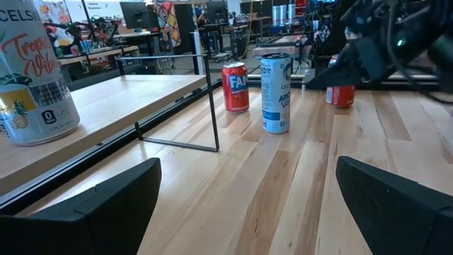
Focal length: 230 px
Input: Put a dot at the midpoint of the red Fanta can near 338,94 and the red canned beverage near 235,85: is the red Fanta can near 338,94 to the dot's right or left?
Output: Right
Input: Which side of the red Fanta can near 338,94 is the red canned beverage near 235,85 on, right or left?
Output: Left
